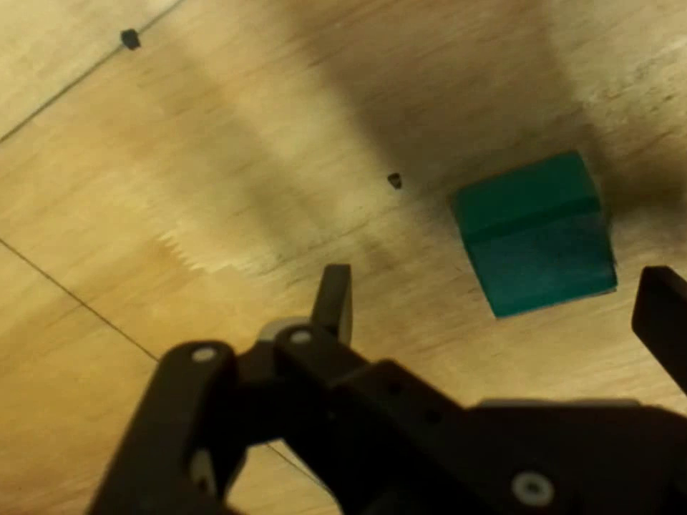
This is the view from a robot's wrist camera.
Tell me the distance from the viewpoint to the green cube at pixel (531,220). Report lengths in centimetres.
Its depth is about 14.6cm.
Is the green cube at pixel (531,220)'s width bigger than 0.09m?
no
